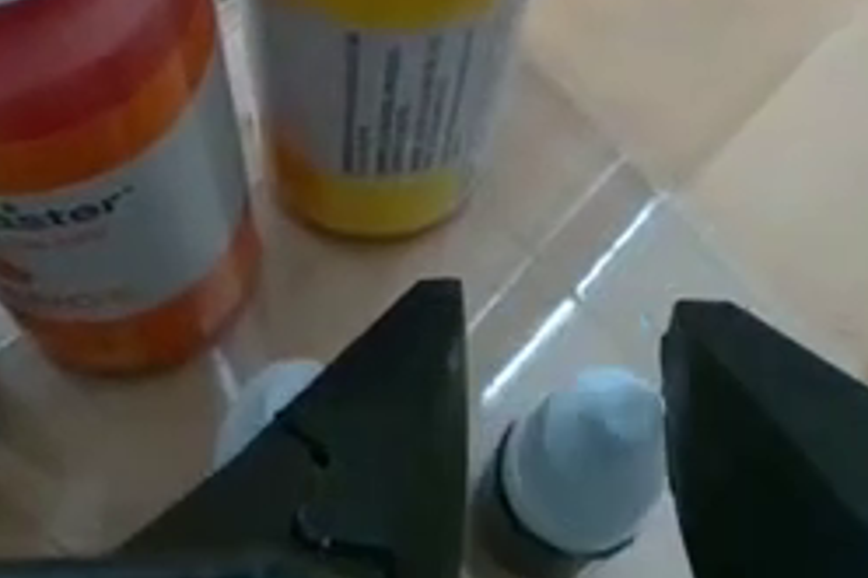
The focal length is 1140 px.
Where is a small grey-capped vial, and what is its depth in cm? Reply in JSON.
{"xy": [579, 460], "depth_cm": 12.0}
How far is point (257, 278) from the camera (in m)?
0.161
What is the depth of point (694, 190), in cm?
17.7
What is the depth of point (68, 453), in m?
0.149
